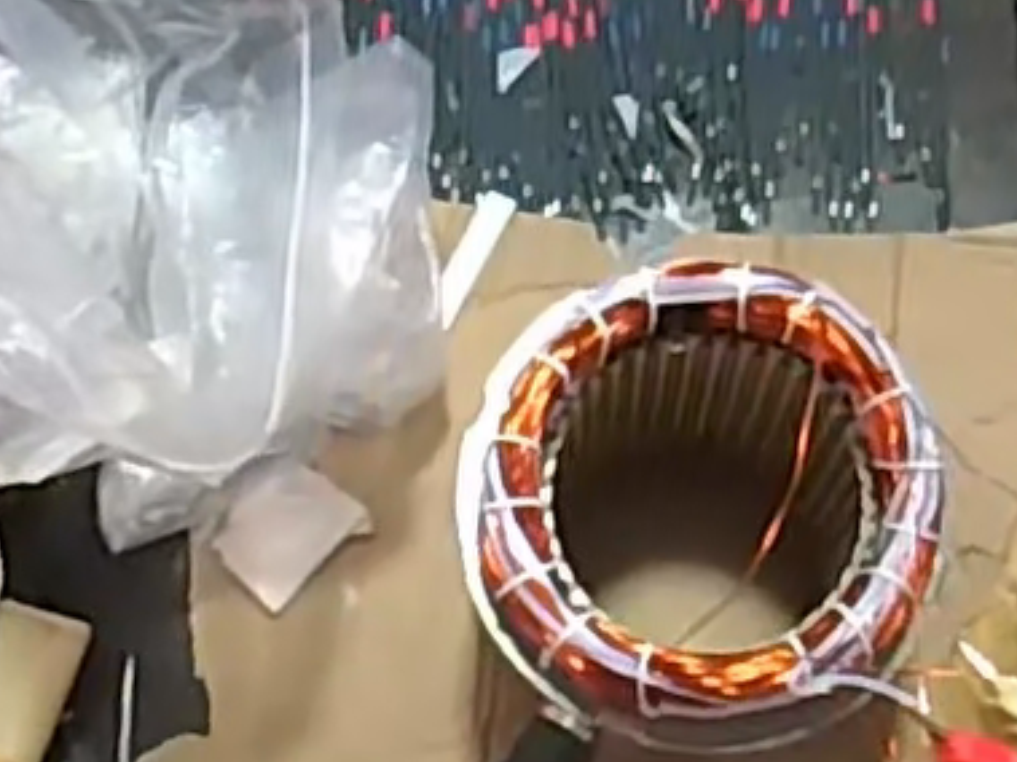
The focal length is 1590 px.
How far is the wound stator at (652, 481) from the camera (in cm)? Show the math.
Opposite edges: (699, 259), (699, 753)
True size ~ 16.9 cm
Size in the image = 753 - 259 = 494 px
Distance from the camera = focal length * true size / size in the image = 1590 * 16.9 / 494 = 54.4 cm
